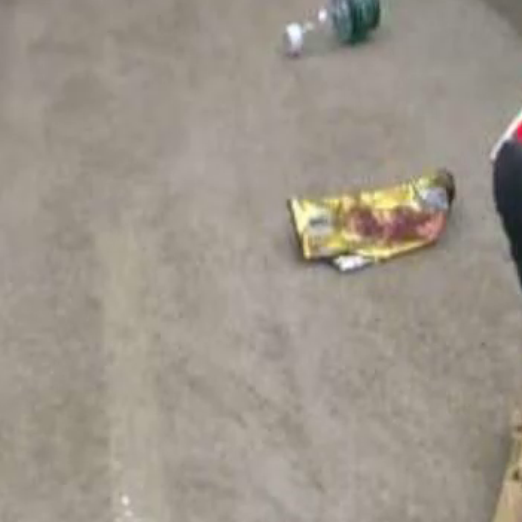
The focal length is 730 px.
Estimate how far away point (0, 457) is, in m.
0.590
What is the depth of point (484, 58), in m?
1.060
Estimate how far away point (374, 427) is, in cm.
59.0
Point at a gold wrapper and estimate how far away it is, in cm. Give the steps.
Pixel: (362, 228)
Edge pixels: (298, 239), (450, 209)
Size in pixels = √((450 − 298)² + (239 − 209)²) = 155 px
True size ≈ 16.5 cm
Depth = focal length × true size / size in pixels = 730 × 16.5 / 155 = 77.7 cm
